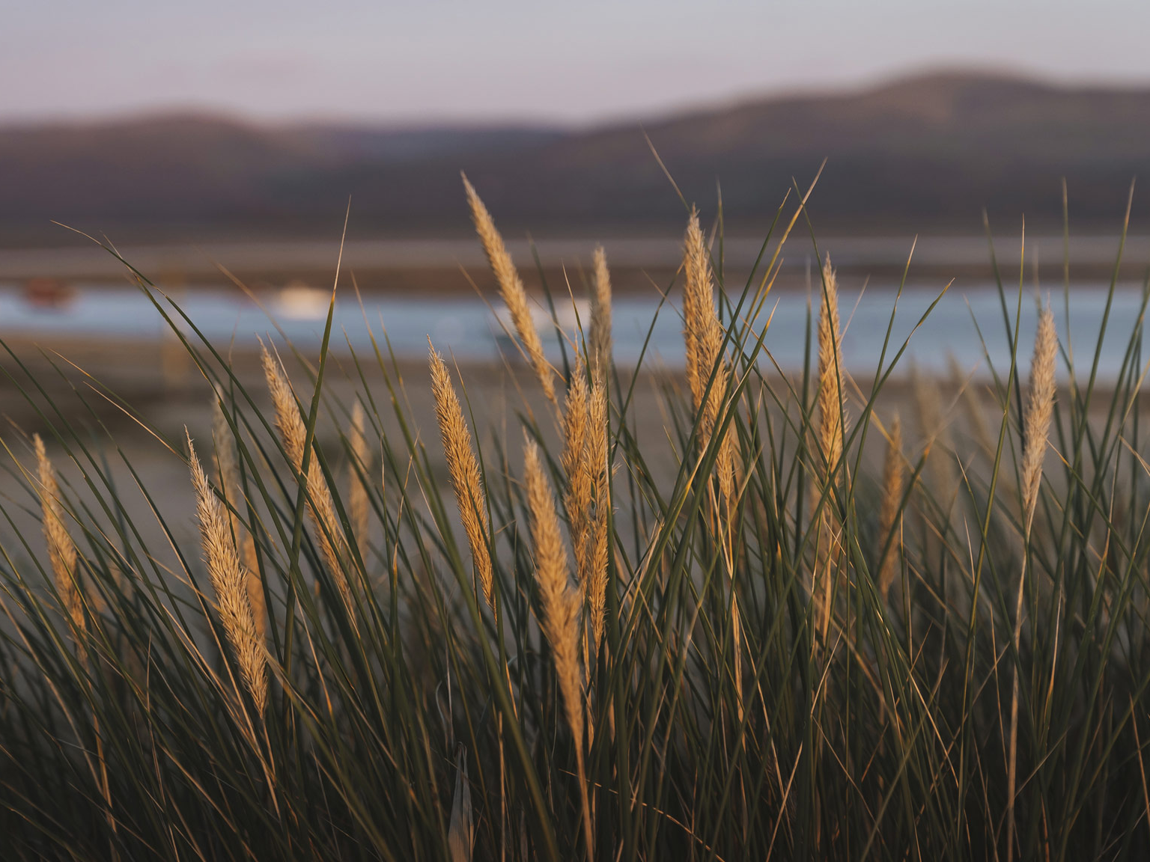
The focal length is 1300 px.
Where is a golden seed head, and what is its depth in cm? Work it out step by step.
Pixel: (553, 590)
Opposite edges: (528, 437), (582, 750)
Span in pixels = √((582 - 528)² + (750 - 437)²) = 318 px
Actual span ≈ 14.8 cm
Depth = focal length · actual span / span in pixels = 1300 · 14.8 / 318 = 60.5 cm
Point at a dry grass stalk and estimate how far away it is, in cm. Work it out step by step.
Pixel: (829, 447)
Opposite edges: (823, 634), (826, 257)
Span in pixels = √((826 - 823)² + (634 - 257)²) = 377 px
Actual span ≈ 22.6 cm
Depth = focal length · actual span / span in pixels = 1300 · 22.6 / 377 = 77.9 cm
